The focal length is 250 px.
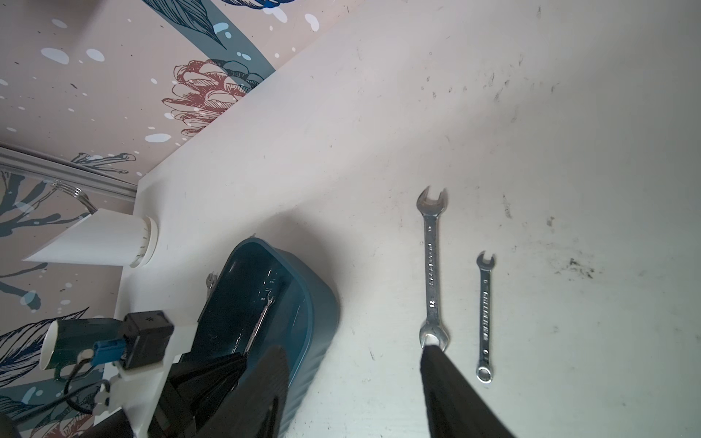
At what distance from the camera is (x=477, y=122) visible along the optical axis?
25.7 cm

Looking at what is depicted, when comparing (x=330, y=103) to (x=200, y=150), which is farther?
(x=200, y=150)

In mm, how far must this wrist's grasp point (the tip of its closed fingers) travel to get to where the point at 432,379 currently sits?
29

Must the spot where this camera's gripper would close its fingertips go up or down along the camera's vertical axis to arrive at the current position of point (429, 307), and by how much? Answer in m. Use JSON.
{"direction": "down", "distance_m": 0.031}

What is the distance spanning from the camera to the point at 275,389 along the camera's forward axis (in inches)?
3.29

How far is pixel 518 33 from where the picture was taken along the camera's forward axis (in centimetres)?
25.6

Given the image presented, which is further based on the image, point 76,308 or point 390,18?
point 76,308

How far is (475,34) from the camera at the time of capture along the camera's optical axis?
0.281 metres

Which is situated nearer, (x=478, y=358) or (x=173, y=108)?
(x=478, y=358)

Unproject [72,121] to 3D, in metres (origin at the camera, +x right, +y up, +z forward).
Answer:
(-0.618, 0.195, 0.541)

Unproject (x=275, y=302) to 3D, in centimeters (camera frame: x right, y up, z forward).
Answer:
(-10.5, -11.2, 34.1)

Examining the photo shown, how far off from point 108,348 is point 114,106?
1.857ft

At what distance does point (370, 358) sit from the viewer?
0.260 metres

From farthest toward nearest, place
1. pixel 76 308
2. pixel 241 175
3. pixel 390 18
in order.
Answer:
1. pixel 76 308
2. pixel 241 175
3. pixel 390 18

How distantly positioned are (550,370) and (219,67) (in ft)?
2.059

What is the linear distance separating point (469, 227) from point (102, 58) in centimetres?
65.9

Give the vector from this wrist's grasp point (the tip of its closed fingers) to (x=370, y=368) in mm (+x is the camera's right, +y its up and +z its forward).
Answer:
(19, -97, 162)

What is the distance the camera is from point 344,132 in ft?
1.149

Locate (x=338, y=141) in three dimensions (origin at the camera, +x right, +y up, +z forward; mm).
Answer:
(-19, 101, 353)

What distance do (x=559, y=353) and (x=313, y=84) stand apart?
439 millimetres

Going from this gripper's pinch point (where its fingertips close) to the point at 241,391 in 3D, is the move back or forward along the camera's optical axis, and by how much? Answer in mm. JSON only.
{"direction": "back", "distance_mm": 26}

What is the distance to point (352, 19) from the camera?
0.399m

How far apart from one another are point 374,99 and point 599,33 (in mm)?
225

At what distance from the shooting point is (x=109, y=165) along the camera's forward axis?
67.0 cm

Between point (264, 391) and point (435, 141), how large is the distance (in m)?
0.268

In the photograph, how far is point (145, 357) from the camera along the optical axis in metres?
0.190

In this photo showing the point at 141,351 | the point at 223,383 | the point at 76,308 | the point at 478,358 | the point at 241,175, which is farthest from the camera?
the point at 76,308
